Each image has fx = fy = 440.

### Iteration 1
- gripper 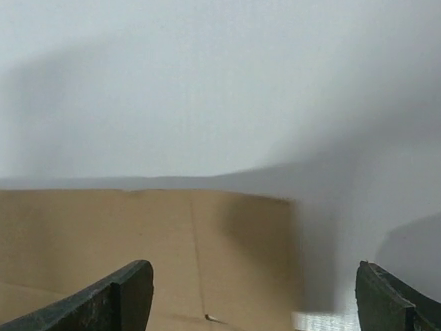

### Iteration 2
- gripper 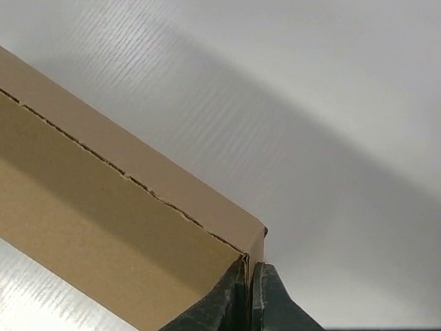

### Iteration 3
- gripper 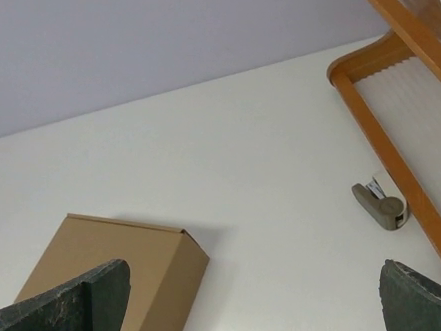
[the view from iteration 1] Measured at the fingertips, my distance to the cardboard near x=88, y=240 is 4.6 inches.
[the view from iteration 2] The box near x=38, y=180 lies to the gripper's left.
